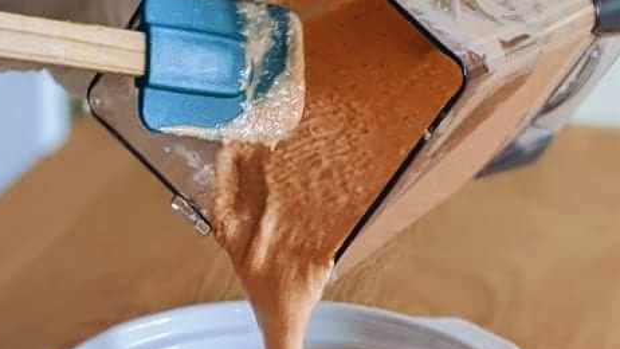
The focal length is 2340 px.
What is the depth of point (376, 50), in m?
1.063
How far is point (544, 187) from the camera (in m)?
1.709
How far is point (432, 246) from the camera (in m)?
1.570
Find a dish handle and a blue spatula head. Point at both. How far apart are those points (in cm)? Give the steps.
Dish handle: pixel (477, 340), depth ≈ 121.6 cm
Blue spatula head: pixel (218, 65), depth ≈ 106.4 cm
Offset in the image plane ≈ 18.1 cm
Depth offset = 121.6 - 106.4 = 15.2 cm
Distance = sqrt(offset in the image plane^2 + depth offset^2) = sqrt(18.1^2 + 15.2^2) = 23.6 cm
